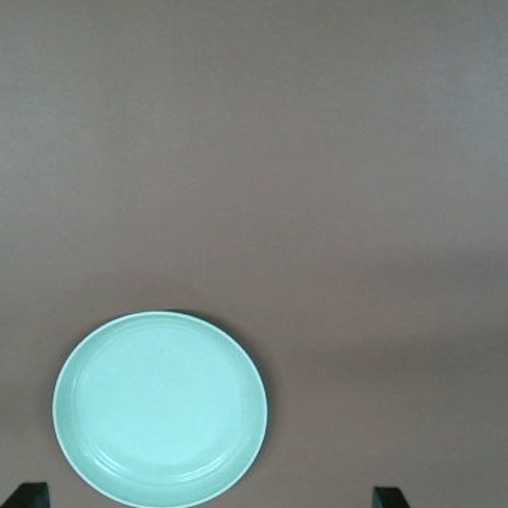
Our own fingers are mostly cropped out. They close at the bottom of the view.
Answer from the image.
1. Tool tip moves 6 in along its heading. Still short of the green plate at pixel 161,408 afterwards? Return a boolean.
true
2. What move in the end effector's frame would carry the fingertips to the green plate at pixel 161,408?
left 7.3 cm; down 8.8 cm; forward 36.0 cm
